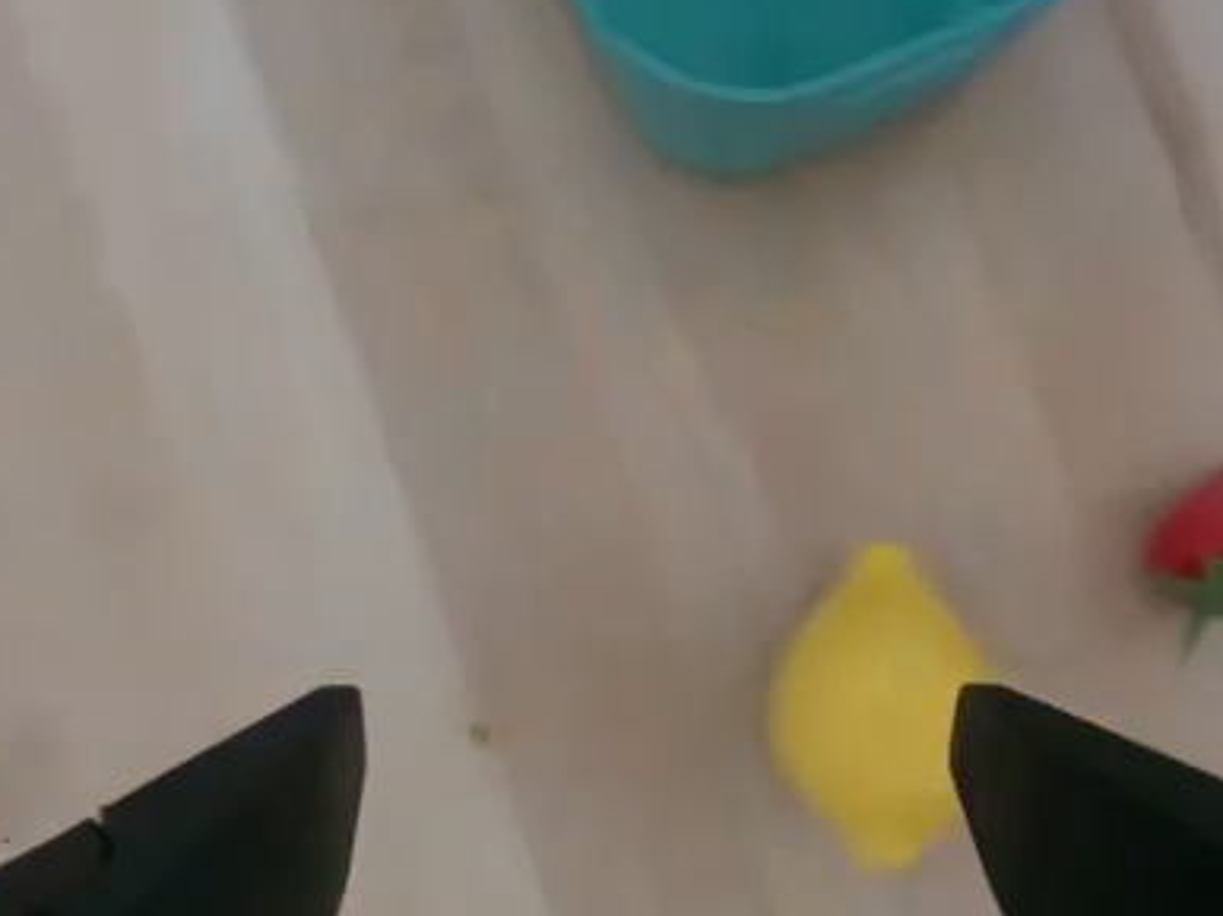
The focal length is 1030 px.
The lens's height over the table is 226 mm.
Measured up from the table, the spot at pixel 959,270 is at 0 mm.
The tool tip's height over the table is 115 mm.
